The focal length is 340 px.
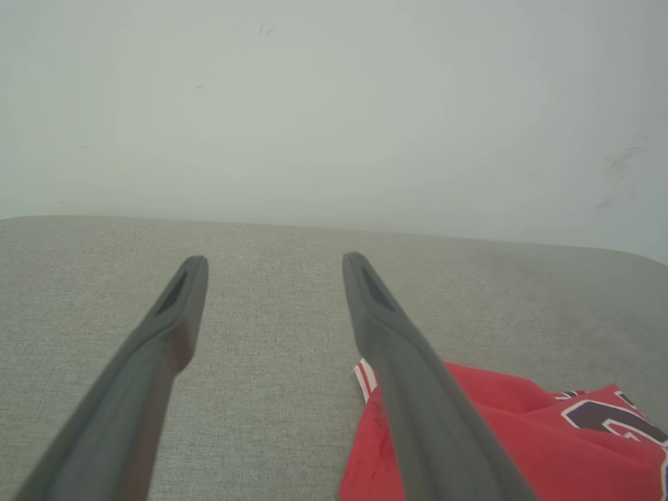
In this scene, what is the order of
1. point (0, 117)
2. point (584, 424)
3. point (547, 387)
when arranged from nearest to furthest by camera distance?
point (584, 424) → point (547, 387) → point (0, 117)

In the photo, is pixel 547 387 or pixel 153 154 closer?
pixel 547 387

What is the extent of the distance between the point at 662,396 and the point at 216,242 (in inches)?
18.71

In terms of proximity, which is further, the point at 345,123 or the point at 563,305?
the point at 345,123

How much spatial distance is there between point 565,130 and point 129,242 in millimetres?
793

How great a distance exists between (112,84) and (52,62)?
0.098 metres

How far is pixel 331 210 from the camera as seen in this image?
27.48 inches

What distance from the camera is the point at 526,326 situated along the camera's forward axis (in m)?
0.373

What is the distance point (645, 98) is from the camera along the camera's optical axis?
0.690 m

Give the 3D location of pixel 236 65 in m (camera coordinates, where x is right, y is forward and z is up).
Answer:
(-0.159, 0.530, 0.304)

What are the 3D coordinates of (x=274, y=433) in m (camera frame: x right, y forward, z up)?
(-0.041, 0.230, -0.124)

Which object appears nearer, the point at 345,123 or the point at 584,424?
the point at 584,424

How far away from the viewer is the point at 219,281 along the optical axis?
0.353 m

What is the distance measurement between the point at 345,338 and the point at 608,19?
72.4cm

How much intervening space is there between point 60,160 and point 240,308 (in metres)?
0.525

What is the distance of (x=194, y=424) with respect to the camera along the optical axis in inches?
8.76

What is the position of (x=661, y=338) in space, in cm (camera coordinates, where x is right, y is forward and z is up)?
(35.5, 40.0, -9.6)

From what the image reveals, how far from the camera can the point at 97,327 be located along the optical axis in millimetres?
273

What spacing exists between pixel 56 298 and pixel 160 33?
43.4 cm

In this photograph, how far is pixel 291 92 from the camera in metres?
0.567

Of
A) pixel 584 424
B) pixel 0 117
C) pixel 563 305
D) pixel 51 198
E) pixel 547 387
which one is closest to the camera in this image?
pixel 584 424

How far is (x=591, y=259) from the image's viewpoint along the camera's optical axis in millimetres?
561

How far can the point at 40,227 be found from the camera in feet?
1.336
